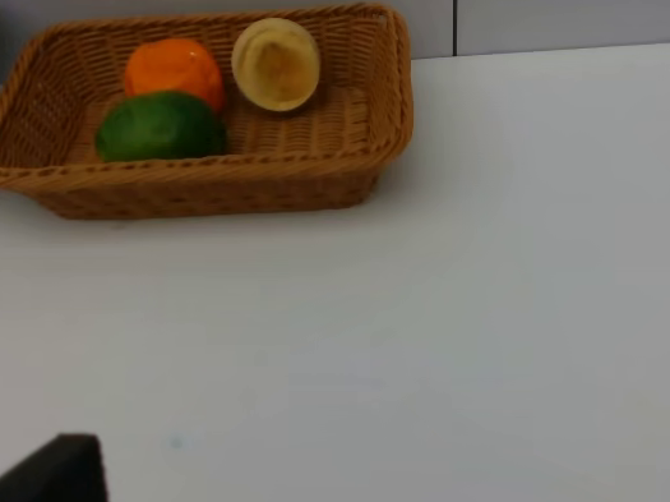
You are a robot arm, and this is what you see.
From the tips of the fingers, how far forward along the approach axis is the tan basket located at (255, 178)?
I'd say 365 mm.
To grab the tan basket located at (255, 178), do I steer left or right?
From what I can see, left.
